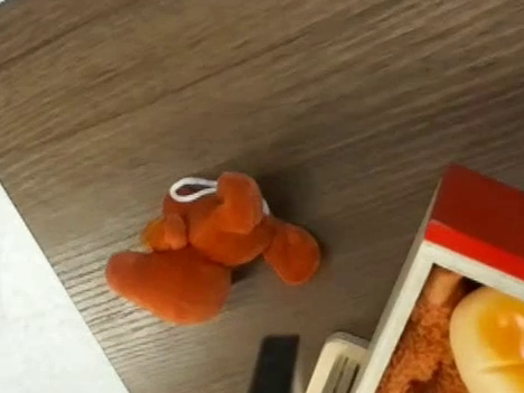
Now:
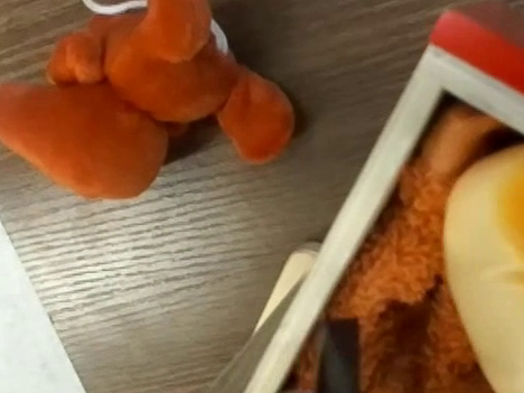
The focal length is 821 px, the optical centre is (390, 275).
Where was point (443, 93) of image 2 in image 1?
[433, 265]
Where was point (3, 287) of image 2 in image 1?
[6, 367]
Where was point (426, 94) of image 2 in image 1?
[424, 267]
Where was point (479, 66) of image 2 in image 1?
[453, 249]
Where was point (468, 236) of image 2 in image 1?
[464, 344]
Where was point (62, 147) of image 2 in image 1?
[164, 295]
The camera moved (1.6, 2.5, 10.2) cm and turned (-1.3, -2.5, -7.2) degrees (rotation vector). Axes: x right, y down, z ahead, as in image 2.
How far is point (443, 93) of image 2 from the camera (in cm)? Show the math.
In image 1: (433, 265)
Lens distortion: small
Without the rotation = (433, 265) rotated by (1.3, 2.5, 7.2) degrees = (471, 254)
Shift in y = 254 - 93 = 161 px
Pixels from centre = 254 - 275 = -21 px
Depth = (focal length × move down - pixels from centre × move ahead) / shift = (821 × 2.5 - (-21) × 10.2) / 161 = (2052.5 - (-214.2)) / 161 = 2266.7 / 161 = 14.1 cm
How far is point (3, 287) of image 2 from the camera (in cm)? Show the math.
In image 1: (6, 367)
Lens distortion: small
Without the rotation = (6, 367) rotated by (1.3, 2.5, 7.2) degrees = (42, 301)
Shift in x = 42 - 3 = 39 px
Pixels from centre = 42 - 390 = -348 px
Depth = (focal length × move right - pixels from centre × move ahead) / shift = (821 × 1.6 - (-348) × 10.2) / 39 = (1313.6 - (-3549.6)) / 39 = 4863.2 / 39 = 124.7 cm
